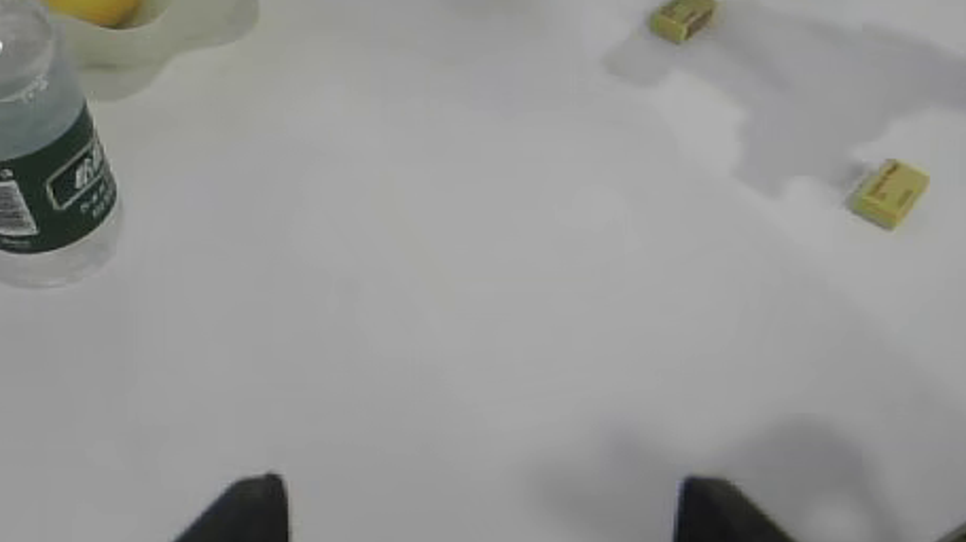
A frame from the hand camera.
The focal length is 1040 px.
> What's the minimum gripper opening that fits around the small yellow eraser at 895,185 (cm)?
2.3 centimeters
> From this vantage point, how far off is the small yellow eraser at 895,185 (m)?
0.477 meters
